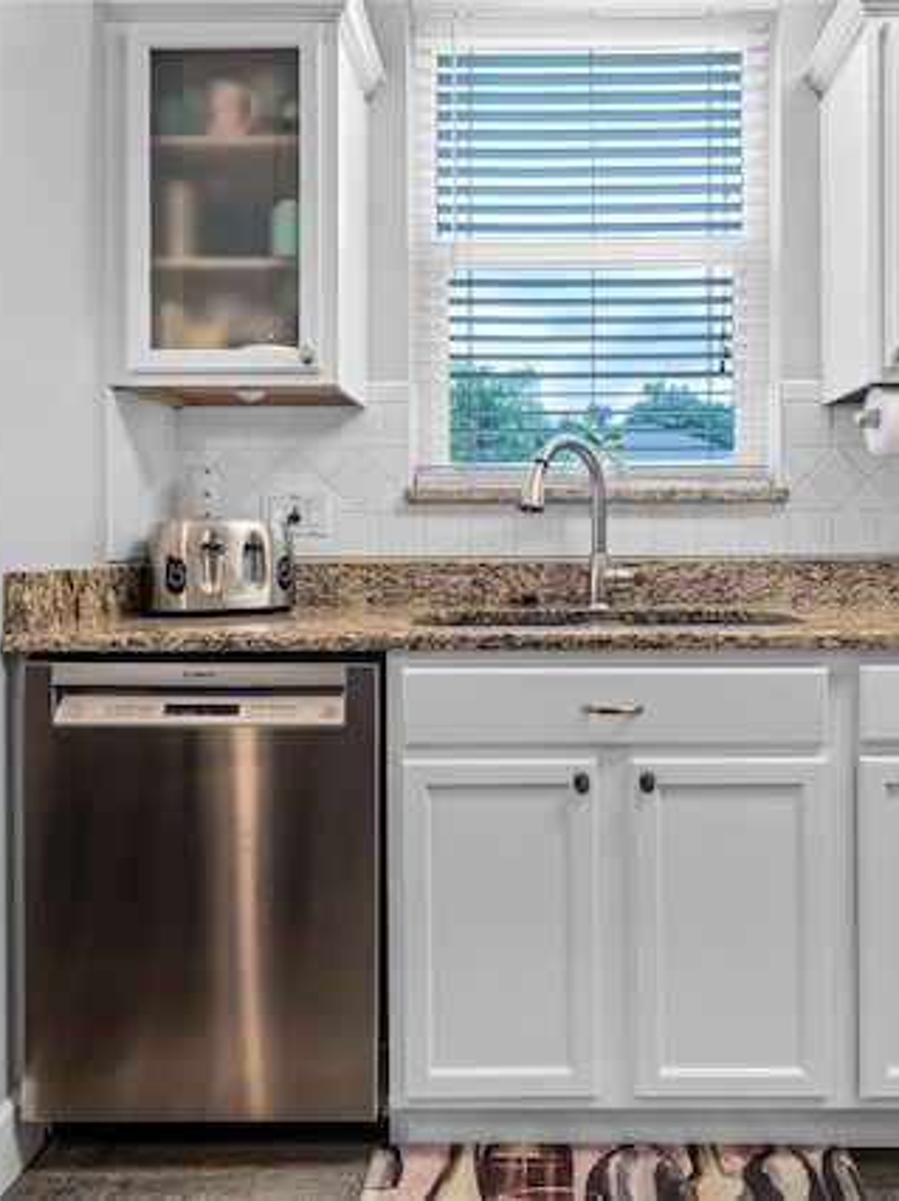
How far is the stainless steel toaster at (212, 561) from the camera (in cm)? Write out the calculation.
Edge pixels: (148, 566), (294, 566)
Real size ≈ 29.6 cm
Size in pixels = 294 − 148 = 146 px
Focal length ≈ 1190 px
Depth = focal length × real size ÷ size in pixels = 1190 × 29.6 ÷ 146 = 241.3 cm
